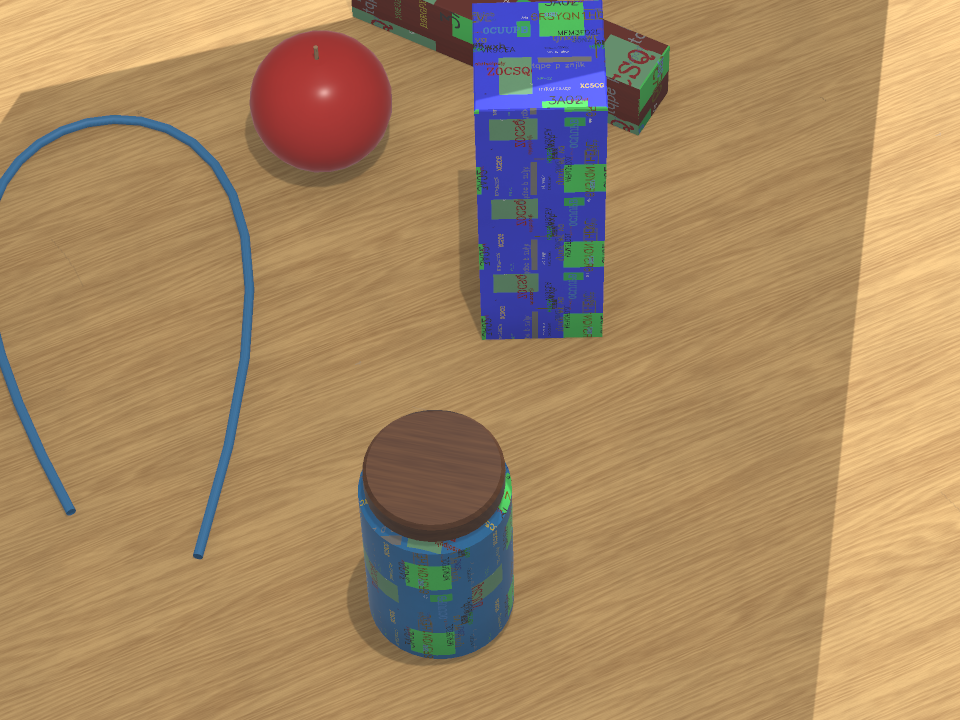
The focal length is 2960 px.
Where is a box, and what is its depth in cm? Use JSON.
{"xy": [540, 167], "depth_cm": 157.2}
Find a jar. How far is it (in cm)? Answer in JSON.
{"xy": [437, 534], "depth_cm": 147.9}
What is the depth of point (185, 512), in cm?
164.0
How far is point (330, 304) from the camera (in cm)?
171.9
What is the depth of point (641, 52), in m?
1.76
